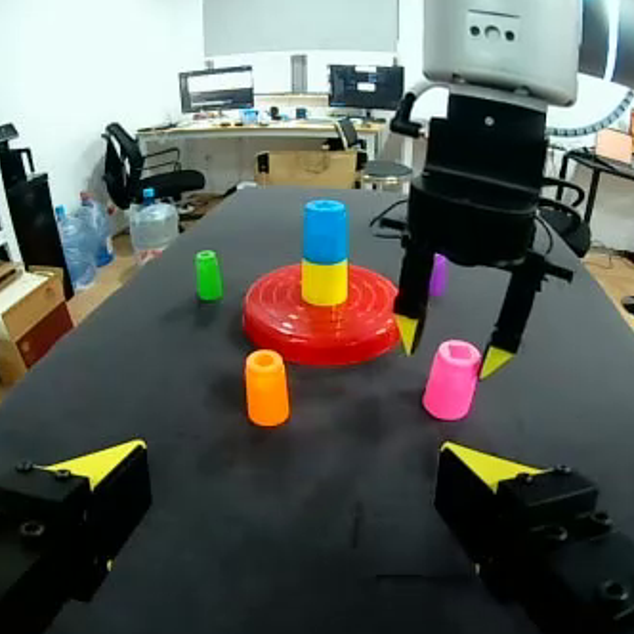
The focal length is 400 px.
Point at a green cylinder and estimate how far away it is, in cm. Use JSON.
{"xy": [205, 262], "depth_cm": 46.7}
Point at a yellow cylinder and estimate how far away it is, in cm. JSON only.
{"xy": [323, 281], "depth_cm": 39.8}
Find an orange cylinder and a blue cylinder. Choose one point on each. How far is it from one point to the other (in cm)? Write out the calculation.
Orange cylinder: at (264, 367), depth ≈ 28.4 cm
Blue cylinder: at (327, 228), depth ≈ 37.3 cm
Gap in the image plane ≈ 12.6 cm
Depth gap = 37.3 - 28.4 = 8.9 cm
Straight-line distance = √(gap in the image plane² + depth gap²) = √(12.6² + 8.9²) = 15.4 cm
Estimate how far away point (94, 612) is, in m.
0.155
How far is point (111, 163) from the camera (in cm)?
240.9
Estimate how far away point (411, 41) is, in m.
2.778
